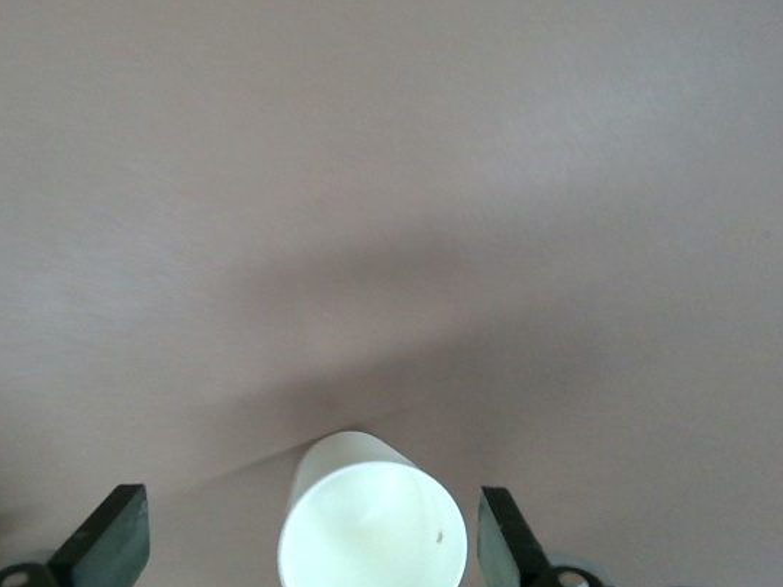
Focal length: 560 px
fingertips to the cup @ (374, 531) under 7 centimeters?

no

